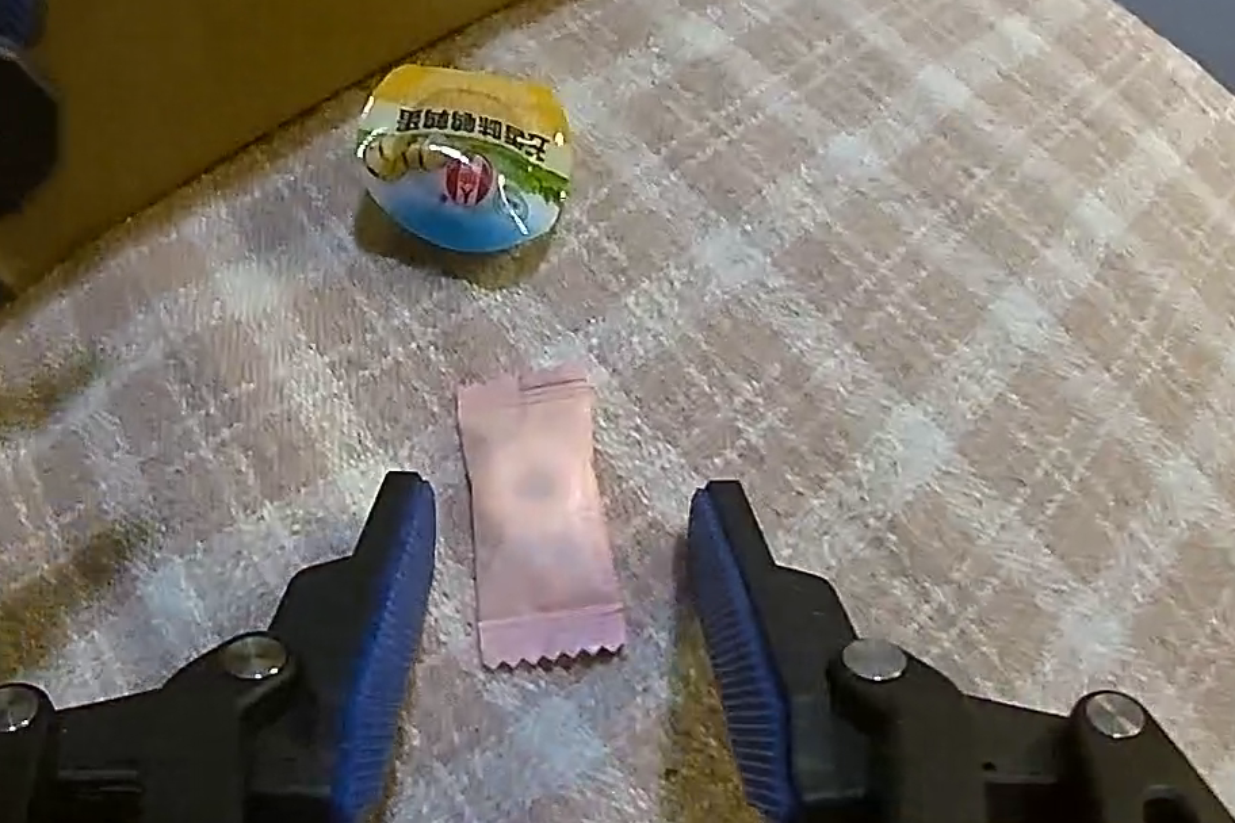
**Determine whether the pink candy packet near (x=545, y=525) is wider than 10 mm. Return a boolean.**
True

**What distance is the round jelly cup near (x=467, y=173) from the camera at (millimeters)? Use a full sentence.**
From the viewpoint of this photo, the round jelly cup near (x=467, y=173) is 148 mm away.

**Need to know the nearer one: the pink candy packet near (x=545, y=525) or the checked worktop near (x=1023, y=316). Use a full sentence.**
Of the pink candy packet near (x=545, y=525) and the checked worktop near (x=1023, y=316), the camera is closer to the pink candy packet.

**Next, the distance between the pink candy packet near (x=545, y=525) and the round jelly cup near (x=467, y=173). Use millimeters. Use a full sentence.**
The actual distance between the pink candy packet near (x=545, y=525) and the round jelly cup near (x=467, y=173) is close to 63 mm.

